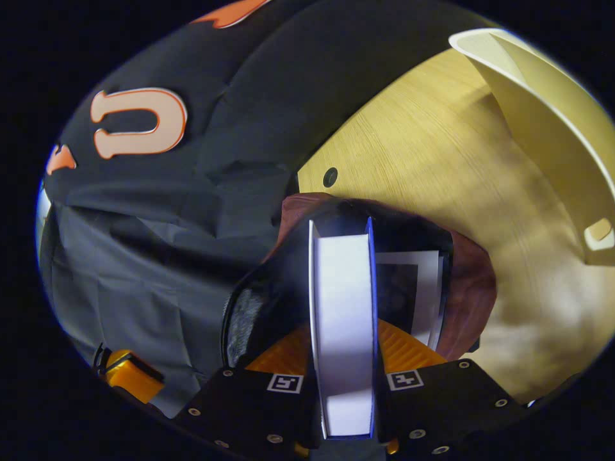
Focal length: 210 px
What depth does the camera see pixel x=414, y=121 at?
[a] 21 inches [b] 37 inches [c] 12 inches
c
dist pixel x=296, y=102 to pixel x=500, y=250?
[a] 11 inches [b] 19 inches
b
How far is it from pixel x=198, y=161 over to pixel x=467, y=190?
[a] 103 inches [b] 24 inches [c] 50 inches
b
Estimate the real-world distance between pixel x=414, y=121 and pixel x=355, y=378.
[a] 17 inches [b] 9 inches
a
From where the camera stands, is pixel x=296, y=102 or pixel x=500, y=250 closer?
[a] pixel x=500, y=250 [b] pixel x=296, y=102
a
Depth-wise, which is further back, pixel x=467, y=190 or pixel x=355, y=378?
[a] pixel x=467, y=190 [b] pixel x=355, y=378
a
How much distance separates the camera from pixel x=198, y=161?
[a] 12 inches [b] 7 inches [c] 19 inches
c
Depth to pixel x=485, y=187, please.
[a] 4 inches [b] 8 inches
b
